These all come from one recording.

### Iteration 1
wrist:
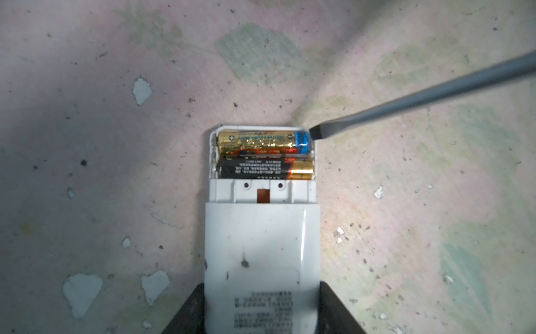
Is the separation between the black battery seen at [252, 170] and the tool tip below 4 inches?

Yes

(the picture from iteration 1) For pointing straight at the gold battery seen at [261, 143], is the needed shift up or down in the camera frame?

Up


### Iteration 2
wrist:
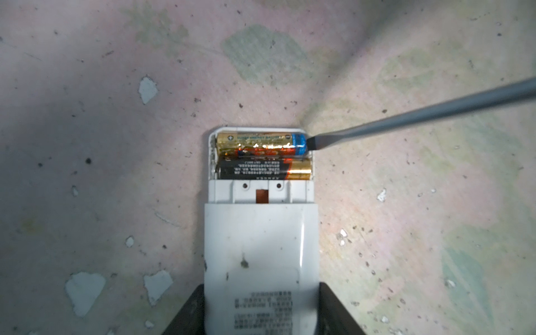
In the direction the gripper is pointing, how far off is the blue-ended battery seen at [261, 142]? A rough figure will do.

1 inch


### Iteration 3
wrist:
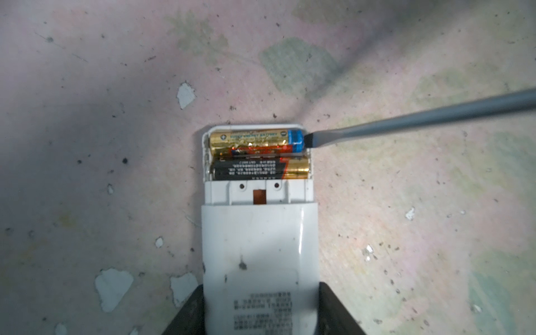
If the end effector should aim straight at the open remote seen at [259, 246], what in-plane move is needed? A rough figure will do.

Right by 0 inches, up by 1 inch


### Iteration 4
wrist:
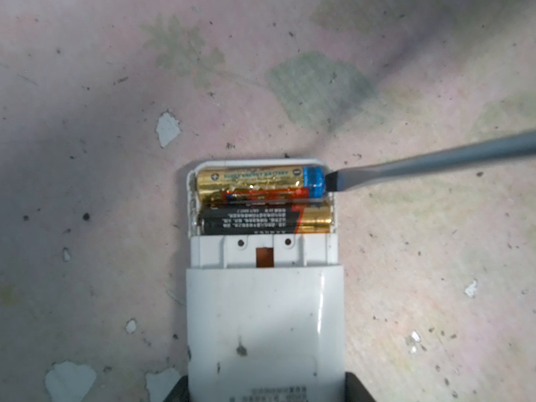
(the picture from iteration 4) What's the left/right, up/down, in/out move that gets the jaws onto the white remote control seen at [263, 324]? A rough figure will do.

Left by 0 inches, up by 1 inch, forward by 0 inches

